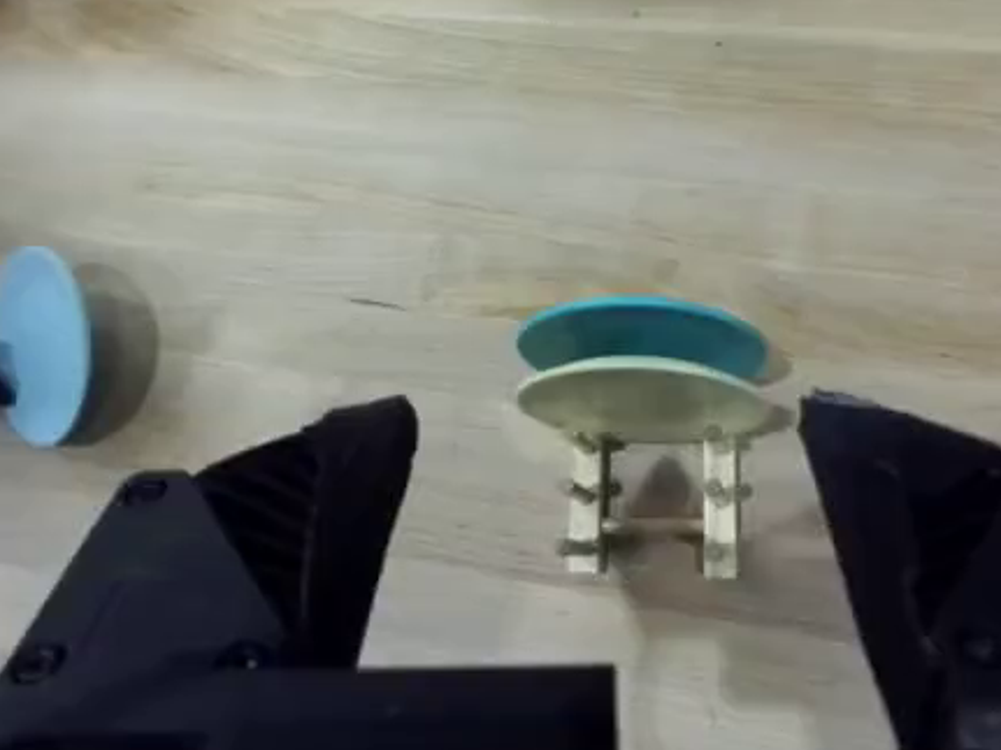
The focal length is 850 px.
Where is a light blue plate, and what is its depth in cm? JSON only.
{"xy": [38, 328], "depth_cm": 50.2}
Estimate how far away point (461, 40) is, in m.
0.516
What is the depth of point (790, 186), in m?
0.461
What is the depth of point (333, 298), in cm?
49.2
